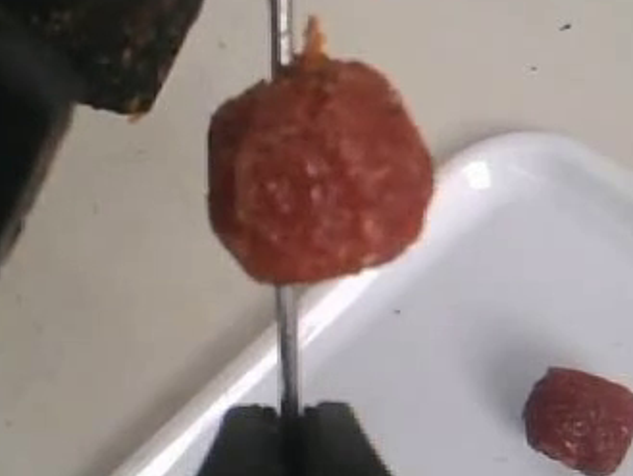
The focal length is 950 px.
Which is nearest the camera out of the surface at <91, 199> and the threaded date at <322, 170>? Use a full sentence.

Of the surface at <91, 199> and the threaded date at <322, 170>, nearest the camera position is the threaded date at <322, 170>.

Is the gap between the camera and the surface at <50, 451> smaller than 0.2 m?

nope

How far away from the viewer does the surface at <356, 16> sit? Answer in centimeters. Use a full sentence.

The camera sees the surface at <356, 16> at a depth of 38 cm.

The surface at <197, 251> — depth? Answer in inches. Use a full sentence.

The depth of the surface at <197, 251> is 14 in.

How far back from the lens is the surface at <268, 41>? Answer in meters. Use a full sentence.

The depth of the surface at <268, 41> is 0.39 m.

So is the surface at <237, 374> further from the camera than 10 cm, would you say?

yep

